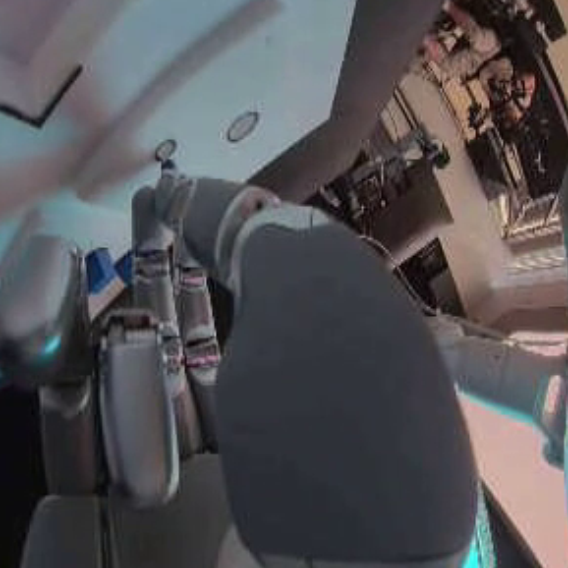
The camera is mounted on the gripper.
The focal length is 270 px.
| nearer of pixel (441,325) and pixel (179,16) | pixel (179,16) |
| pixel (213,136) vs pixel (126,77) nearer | pixel (126,77) |
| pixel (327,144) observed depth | 32.9 cm |
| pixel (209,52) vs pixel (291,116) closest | pixel (209,52) |
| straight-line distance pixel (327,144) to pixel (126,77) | 29.4 cm |
